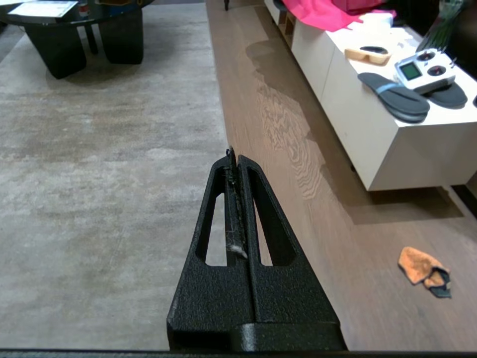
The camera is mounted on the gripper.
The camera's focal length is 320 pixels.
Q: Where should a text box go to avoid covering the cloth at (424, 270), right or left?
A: left
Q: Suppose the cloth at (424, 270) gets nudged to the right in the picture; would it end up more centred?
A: no
